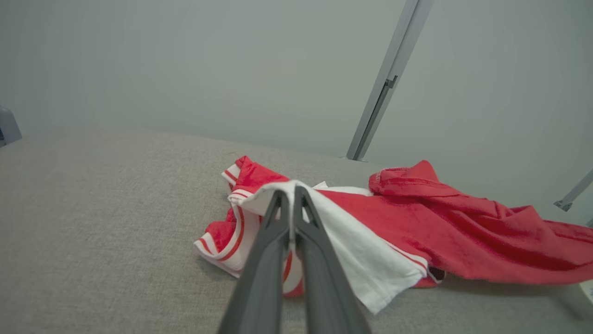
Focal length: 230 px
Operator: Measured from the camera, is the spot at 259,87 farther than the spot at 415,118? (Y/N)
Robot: N
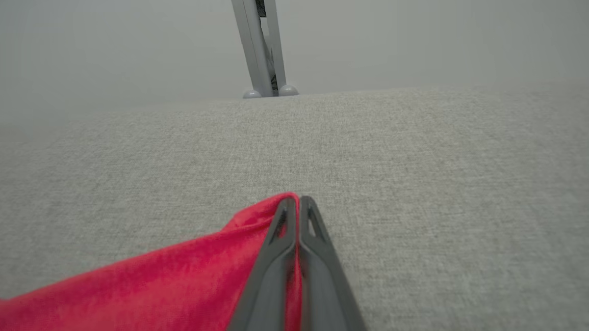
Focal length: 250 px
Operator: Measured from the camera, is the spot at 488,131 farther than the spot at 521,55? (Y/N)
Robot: N
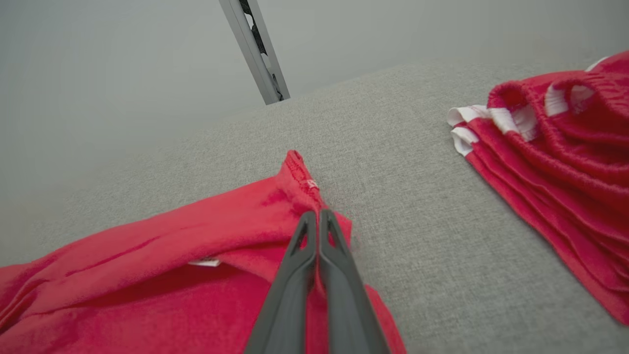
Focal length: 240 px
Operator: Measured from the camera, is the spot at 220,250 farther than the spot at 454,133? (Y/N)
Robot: N
